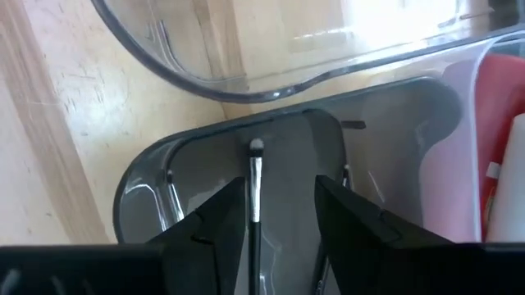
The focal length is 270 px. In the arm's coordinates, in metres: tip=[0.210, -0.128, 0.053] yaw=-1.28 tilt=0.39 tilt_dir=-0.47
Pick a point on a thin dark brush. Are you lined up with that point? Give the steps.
Thin dark brush: at (255, 176)
Spot straight below the gripper: (249, 166)
Error right in the image: about 0.003 m
Error up in the image: about -0.006 m
Image right, in the arm's axes = (cos(yaw), sin(yaw)) = (cos(-1.28), sin(-1.28)) = (0.287, -0.958)
Image up, in the arm's axes = (-sin(yaw), cos(yaw)) = (0.958, 0.287)
Move = error right * image right + error up * image up = 0.003 * (0.287, -0.958) + (-0.006) * (0.958, 0.287) = (-0.005, -0.005) m
Target = tip + move = (0.210, -0.128) + (-0.005, -0.005) = (0.205, -0.133) m
Distance to move = sqrt((-0.005)^2 + (-0.005)^2) = 0.007 m
Lined up (within 0.02 m)? 0.007 < 0.02, so yes
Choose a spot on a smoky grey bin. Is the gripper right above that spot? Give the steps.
Smoky grey bin: at (146, 191)
Spot straight below the gripper: (249, 166)
Error right in the image: about -0.063 m
Error up in the image: about -0.011 m
Image right, in the arm's axes = (cos(yaw), sin(yaw)) = (cos(-1.28), sin(-1.28)) = (0.287, -0.958)
Image up, in the arm's axes = (-sin(yaw), cos(yaw)) = (0.958, 0.287)
Move = error right * image right + error up * image up = -0.063 * (0.287, -0.958) + (-0.011) * (0.958, 0.287) = (-0.029, 0.057) m
Target = tip + move = (0.210, -0.128) + (-0.029, 0.057) = (0.181, -0.071) m
Distance to move = sqrt((-0.029)^2 + 0.057^2) = 0.064 m
Lined up (within 0.02 m)? 0.064 >= 0.02, so no
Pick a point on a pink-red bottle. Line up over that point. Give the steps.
Pink-red bottle: at (499, 106)
Spot straight below the gripper: (249, 166)
Error right in the image: about 0.141 m
Error up in the image: about 0.038 m
Image right, in the arm's axes = (cos(yaw), sin(yaw)) = (cos(-1.28), sin(-1.28)) = (0.287, -0.958)
Image up, in the arm's axes = (-sin(yaw), cos(yaw)) = (0.958, 0.287)
Move = error right * image right + error up * image up = 0.141 * (0.287, -0.958) + 0.038 * (0.958, 0.287) = (0.077, -0.124) m
Target = tip + move = (0.210, -0.128) + (0.077, -0.124) = (0.287, -0.252) m
Distance to move = sqrt(0.077^2 + (-0.124)^2) = 0.146 m
Lined up before moving (within 0.02 m)? 0.146 >= 0.02, so no
